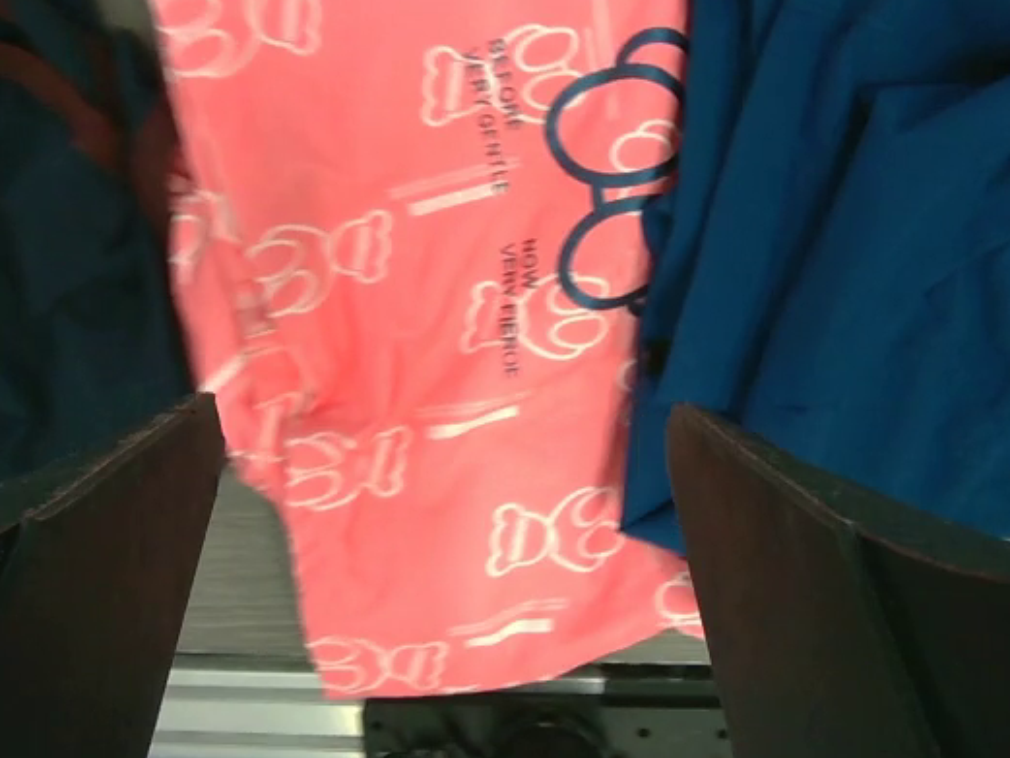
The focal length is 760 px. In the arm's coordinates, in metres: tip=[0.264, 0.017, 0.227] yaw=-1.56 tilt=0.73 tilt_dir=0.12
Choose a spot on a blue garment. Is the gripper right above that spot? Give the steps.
Blue garment: at (861, 295)
Where the gripper would land: (488, 297)
Gap right in the picture ~ 0.134 m
Gap up in the picture ~ 0.011 m
Picture right, in the arm's axes = (cos(yaw), sin(yaw)) = (cos(-1.56), sin(-1.56)) = (0.011, -1.000)
Picture up, in the arm's axes = (-sin(yaw), cos(yaw)) = (1.000, 0.011)
Move = gap right * picture right + gap up * picture up = 0.134 * (0.011, -1.000) + 0.011 * (1.000, 0.011) = (0.012, -0.134) m
New position = tip + move = (0.264, 0.017) + (0.012, -0.134) = (0.276, -0.117) m
Distance to move = sqrt(0.012**2 + (-0.134)**2) = 0.135 m
Lined up (within 0.02 m)? 0.135 >= 0.02, so no
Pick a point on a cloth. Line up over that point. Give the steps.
Cloth: at (425, 57)
Where the gripper would land: (488, 297)
Gap right in the picture ~ -0.027 m
Gap up in the picture ~ 0.099 m
Picture right, in the arm's axes = (cos(yaw), sin(yaw)) = (cos(-1.56), sin(-1.56)) = (0.011, -1.000)
Picture up, in the arm's axes = (-sin(yaw), cos(yaw)) = (1.000, 0.011)
Move = gap right * picture right + gap up * picture up = -0.027 * (0.011, -1.000) + 0.099 * (1.000, 0.011) = (0.099, 0.028) m
New position = tip + move = (0.264, 0.017) + (0.099, 0.028) = (0.363, 0.045) m
Distance to move = sqrt(0.099**2 + 0.028**2) = 0.103 m
Already lined up (within 0.02 m)? 0.103 >= 0.02, so no
